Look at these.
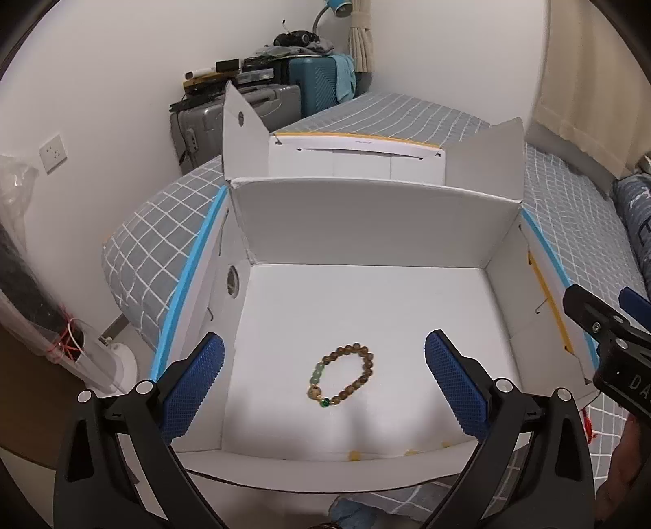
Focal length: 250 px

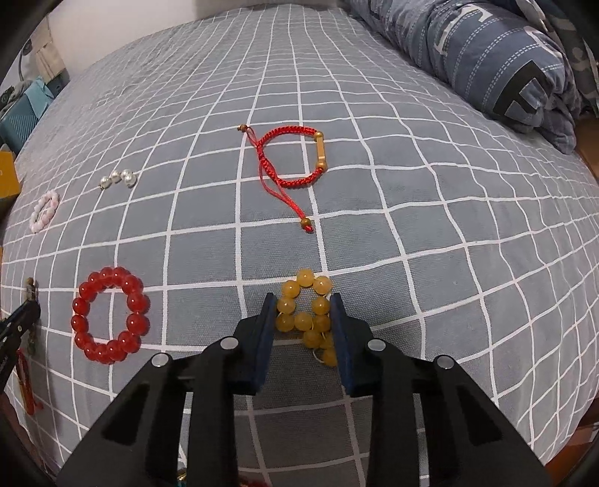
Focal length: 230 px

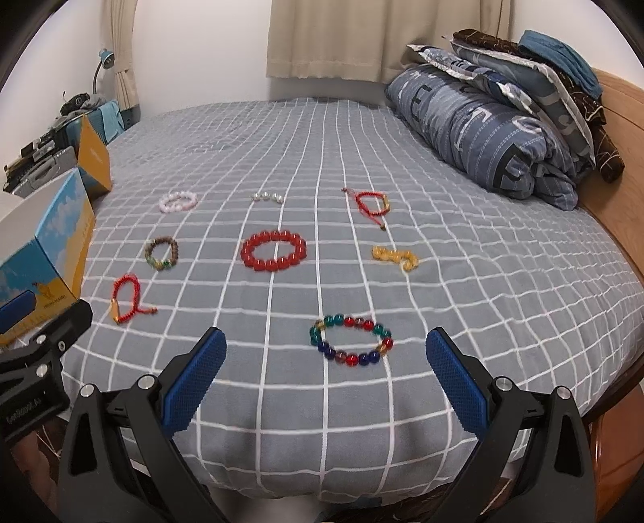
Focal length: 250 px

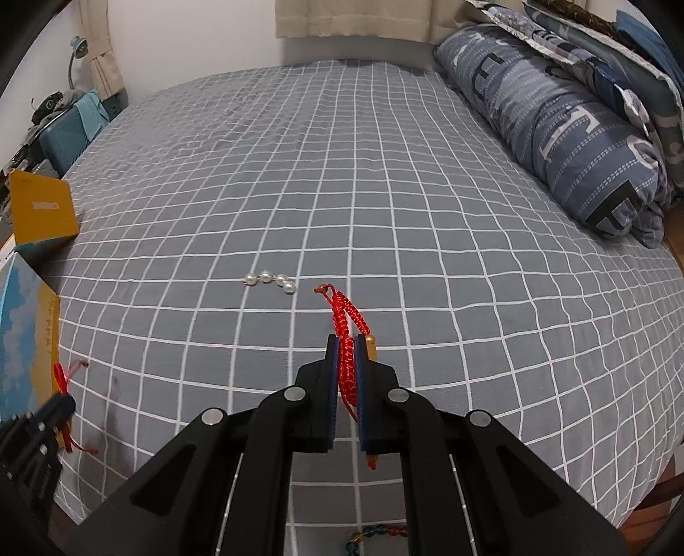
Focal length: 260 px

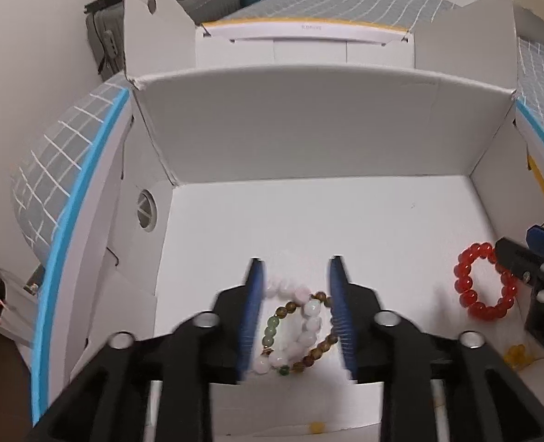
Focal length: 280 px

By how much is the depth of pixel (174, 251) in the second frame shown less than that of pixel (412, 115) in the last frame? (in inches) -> 2.8 inches
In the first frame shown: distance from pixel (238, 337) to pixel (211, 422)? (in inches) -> 3.8 inches
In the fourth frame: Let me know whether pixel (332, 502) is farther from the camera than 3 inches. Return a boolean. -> true
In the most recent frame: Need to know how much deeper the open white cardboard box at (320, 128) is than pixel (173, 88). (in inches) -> 1.5 inches
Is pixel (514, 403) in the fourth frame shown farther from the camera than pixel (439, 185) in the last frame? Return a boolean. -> false
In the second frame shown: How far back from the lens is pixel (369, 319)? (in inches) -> 4.6 inches
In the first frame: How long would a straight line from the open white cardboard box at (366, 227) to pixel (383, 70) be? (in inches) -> 48.6 inches
